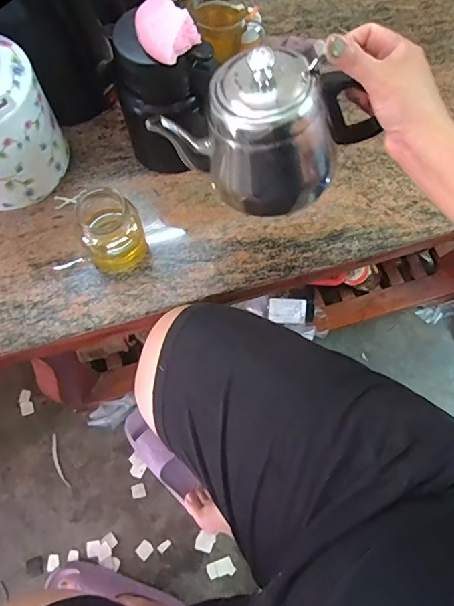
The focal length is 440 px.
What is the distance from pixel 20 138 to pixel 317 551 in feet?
1.65

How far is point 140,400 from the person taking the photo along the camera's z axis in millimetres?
526

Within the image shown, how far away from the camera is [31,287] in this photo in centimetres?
54.9

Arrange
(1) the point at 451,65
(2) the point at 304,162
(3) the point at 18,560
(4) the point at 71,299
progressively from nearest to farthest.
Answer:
(2) the point at 304,162, (4) the point at 71,299, (1) the point at 451,65, (3) the point at 18,560

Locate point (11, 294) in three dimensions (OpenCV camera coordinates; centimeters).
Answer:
(-26.6, -1.0, 54.7)

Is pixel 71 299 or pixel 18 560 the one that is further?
pixel 18 560

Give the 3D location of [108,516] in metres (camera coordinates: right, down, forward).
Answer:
(-0.236, 0.423, 0.894)

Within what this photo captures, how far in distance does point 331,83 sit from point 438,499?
0.36 metres

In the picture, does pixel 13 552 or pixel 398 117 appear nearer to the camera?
pixel 398 117

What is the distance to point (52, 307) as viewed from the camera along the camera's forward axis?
1.777 ft

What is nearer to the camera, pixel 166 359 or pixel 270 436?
pixel 270 436

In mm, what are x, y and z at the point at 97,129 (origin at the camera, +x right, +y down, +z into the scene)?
(-186, -251, 636)

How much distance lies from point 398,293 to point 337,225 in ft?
1.42

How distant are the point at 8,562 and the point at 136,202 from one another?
29.20 inches

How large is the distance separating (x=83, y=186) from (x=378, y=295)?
63.2 cm

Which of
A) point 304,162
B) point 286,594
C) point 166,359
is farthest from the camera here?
point 166,359

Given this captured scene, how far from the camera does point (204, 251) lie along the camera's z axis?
1.872 feet

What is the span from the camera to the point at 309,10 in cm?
72.7

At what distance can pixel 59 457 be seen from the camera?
0.93 m

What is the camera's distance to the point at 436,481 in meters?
0.38

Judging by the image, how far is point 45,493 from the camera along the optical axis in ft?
2.96

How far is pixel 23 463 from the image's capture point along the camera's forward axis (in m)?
0.93

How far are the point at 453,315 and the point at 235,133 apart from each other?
857 millimetres
